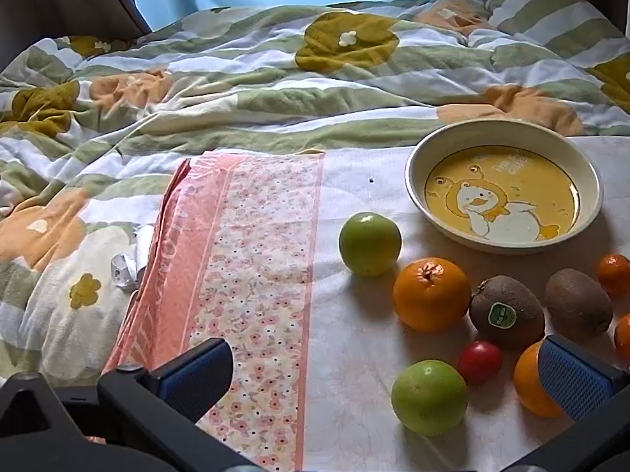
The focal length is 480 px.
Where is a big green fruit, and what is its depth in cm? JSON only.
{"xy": [429, 391], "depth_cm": 30.1}
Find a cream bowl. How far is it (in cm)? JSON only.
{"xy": [457, 137], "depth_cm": 52.8}
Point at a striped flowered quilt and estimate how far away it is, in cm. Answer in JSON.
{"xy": [4, 287], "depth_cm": 64.5}
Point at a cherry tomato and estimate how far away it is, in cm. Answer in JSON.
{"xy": [479, 362], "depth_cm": 33.8}
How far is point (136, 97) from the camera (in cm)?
102.8
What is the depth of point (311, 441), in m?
0.323
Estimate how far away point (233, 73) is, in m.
1.076
